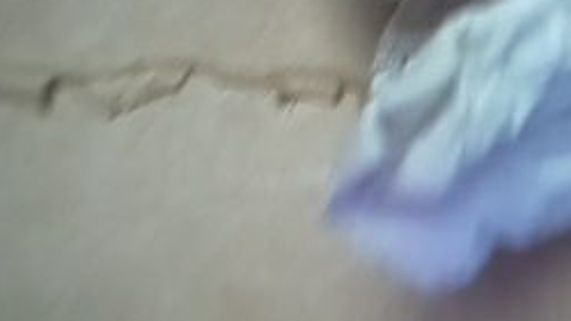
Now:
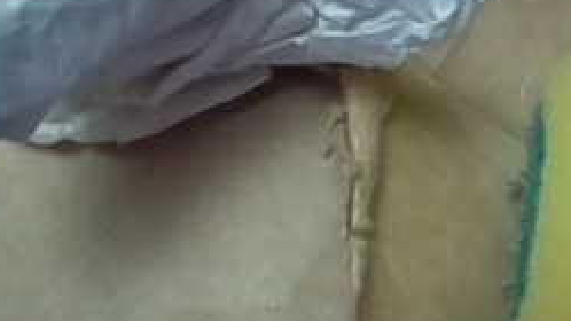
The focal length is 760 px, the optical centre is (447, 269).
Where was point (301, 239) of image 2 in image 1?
out of view
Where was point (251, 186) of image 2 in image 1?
out of view
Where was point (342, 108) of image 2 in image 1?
out of view
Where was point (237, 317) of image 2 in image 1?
out of view
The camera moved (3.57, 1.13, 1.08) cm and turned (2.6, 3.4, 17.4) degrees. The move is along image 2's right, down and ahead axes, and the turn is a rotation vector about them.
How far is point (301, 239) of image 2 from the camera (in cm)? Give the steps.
Same point in image 1: out of view, so can't triangulate
Depth ≈ 9.0 cm
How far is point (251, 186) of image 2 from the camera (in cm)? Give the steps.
Same point in image 1: out of view, so can't triangulate
Depth ≈ 8.9 cm
